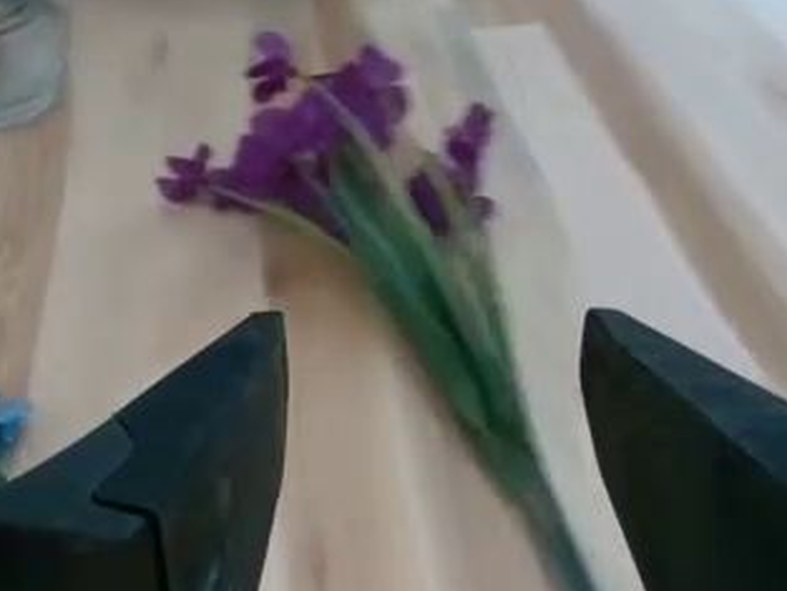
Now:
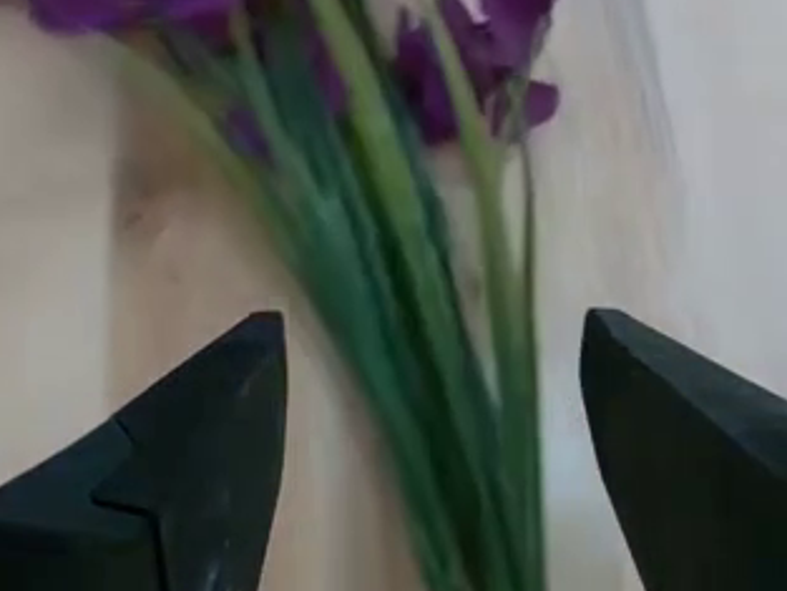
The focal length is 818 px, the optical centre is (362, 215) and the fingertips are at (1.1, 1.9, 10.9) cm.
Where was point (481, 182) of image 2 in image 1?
[468, 251]
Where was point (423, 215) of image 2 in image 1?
[444, 265]
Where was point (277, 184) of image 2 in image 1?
[357, 239]
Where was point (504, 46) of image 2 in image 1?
[461, 178]
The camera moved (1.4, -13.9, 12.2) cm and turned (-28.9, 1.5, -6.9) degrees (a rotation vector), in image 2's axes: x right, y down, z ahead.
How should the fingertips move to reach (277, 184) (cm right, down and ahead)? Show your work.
Same point in image 1: (357, 239)
Lens distortion: small
Corrected for the turn = (357, 239) rotated by (28.9, -1.5, 6.9) degrees = (357, -207)
Disparity in y = -207 - 184 = -391 px
Pixels from centre = -207 - 215 = -422 px
Depth = (focal length · move down - pixels from centre · move ahead) / disparity = (818 · (-13.9) - (-422) · 12.2) / (-391) = (-11370.2 - (-5148.4)) / (-391) = -6221.8 / (-391) = 15.9 cm
Right of the camera = (x - centre x) · depth / focal length = (277 - 362) · 15.9 / 818 = -1.7 cm
Down from the camera = (y - centre y) · depth / focal length = (184 - 215) · 15.9 / 818 = -0.6 cm
From the fingertips = (right, down, depth) - fingertips = (-1.7, -0.6, 15.9) - (1.1, 1.9, 10.9) = (-2.8, -2.5, 5.0) cm
Would closing now pinch that exact spot? no
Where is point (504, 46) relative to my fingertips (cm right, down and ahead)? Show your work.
Same point in image 1: (461, 178)
Lens distortion: small
Corrected for the turn = (461, 178) rotated by (28.9, -1.5, 6.9) degrees = (486, -270)
Disparity in y = -270 - 46 = -316 px
Pixels from centre = -270 - 215 = -485 px
Depth = (focal length · move down - pixels from centre · move ahead) / disparity = (818 · (-13.9) - (-485) · 12.2) / (-316) = (-11370.2 - (-5917)) / (-316) = -5453.2 / (-316) = 17.3 cm
Right of the camera = (x - centre x) · depth / focal length = (504 - 362) · 17.3 / 818 = 3.0 cm
Down from the camera = (y - centre y) · depth / focal length = (46 - 215) · 17.3 / 818 = -3.6 cm
From the fingertips = (right, down, depth) - fingertips = (3.0, -3.6, 17.3) - (1.1, 1.9, 10.9) = (1.9, -5.5, 6.4) cm
Would closing now pinch that exact spot? no
